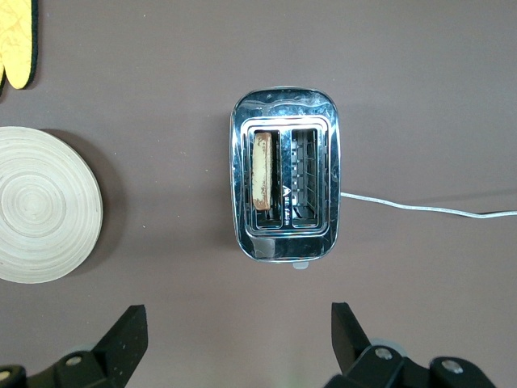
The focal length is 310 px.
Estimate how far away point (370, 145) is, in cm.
61.0
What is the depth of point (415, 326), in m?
0.670
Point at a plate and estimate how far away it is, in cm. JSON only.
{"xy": [51, 201], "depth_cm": 59.5}
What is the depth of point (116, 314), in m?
0.665
